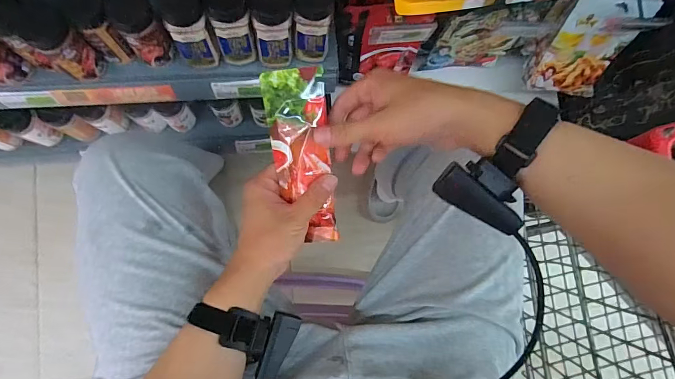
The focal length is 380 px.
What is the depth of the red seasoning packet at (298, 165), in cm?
38.5
